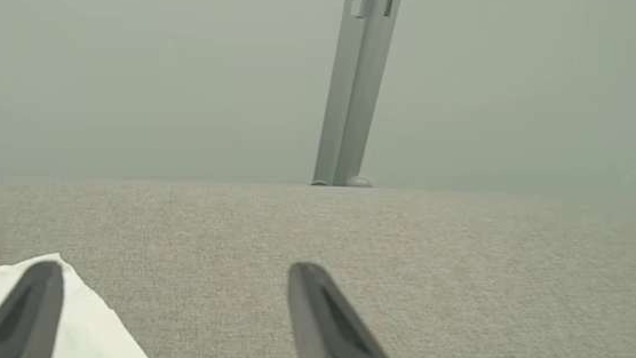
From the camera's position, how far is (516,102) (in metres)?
0.793

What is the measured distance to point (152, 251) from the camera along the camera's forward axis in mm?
335

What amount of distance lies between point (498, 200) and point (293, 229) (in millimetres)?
192

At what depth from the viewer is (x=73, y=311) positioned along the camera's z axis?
24.7 centimetres

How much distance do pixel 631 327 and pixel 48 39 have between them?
575mm

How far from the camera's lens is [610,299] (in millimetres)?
383

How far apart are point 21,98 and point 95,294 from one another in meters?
0.444

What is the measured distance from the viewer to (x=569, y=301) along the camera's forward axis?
1.207 feet

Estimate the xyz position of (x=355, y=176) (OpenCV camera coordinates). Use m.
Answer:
(0.045, -0.002, 0.767)

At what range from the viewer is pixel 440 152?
0.795m

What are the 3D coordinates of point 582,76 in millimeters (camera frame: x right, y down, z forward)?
(310, -120, 802)

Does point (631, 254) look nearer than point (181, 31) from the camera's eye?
Yes

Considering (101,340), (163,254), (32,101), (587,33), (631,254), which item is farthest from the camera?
(587,33)

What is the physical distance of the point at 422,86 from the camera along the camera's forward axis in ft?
2.448

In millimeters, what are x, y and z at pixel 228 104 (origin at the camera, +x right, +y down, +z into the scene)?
(-106, -90, 683)

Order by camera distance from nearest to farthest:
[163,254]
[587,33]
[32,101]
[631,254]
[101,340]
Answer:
[101,340]
[163,254]
[631,254]
[32,101]
[587,33]

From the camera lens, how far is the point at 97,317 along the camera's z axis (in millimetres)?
244

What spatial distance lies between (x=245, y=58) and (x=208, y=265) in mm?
385

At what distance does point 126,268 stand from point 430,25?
1.694 ft

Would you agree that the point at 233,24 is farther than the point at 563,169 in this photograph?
No

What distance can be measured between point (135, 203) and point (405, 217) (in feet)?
0.641

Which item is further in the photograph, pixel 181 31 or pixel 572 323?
pixel 181 31

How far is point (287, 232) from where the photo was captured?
38.7 centimetres
